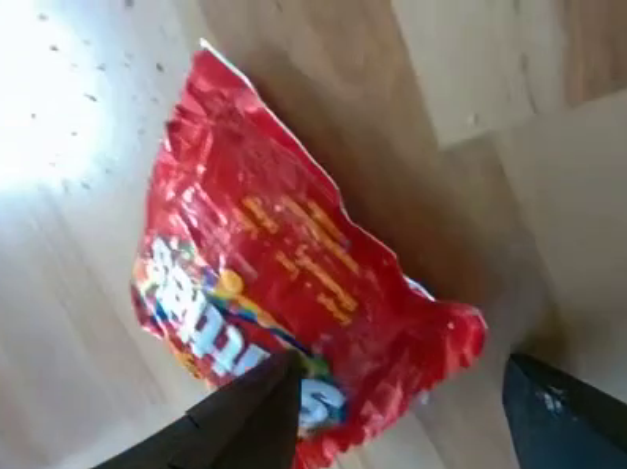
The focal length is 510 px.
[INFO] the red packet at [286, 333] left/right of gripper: Left
